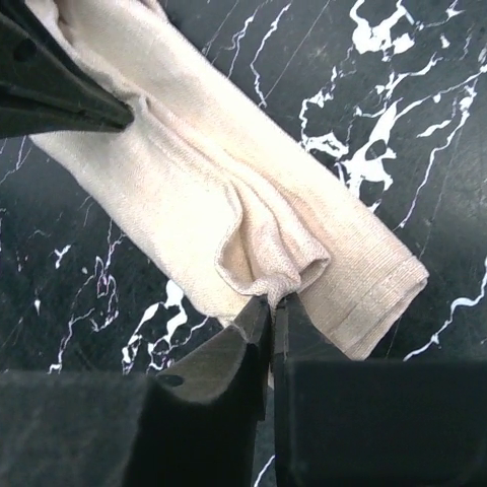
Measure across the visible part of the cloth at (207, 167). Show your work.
Real span ≈ 8.4 cm
Edge pixels: (134, 243), (261, 112)
Span in pixels = √((261 − 134)² + (243 − 112)²) = 182 px
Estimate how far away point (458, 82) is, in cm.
16.0
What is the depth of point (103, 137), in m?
0.21
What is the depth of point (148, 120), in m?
0.20
